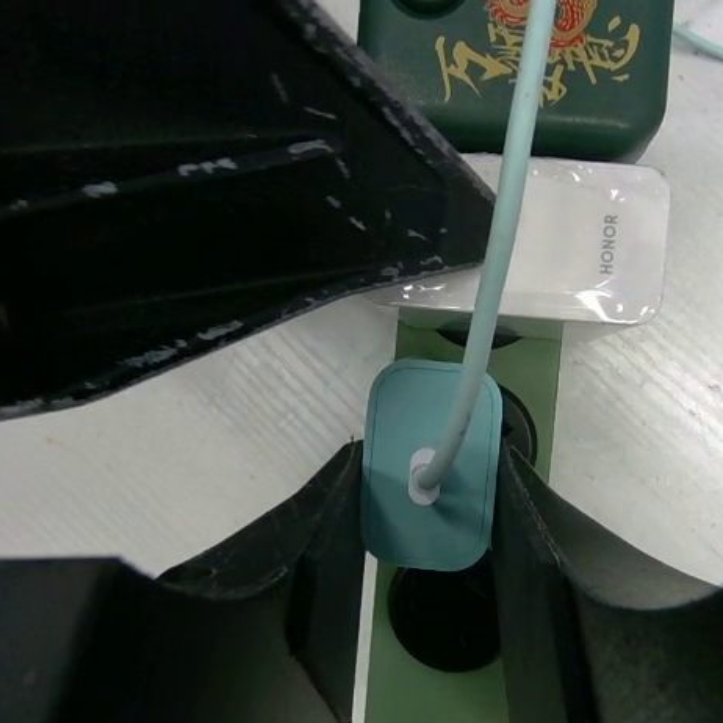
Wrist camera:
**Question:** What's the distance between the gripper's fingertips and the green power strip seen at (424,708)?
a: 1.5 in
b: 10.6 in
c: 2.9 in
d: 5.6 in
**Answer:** c

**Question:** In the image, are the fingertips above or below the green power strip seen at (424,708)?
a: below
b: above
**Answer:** b

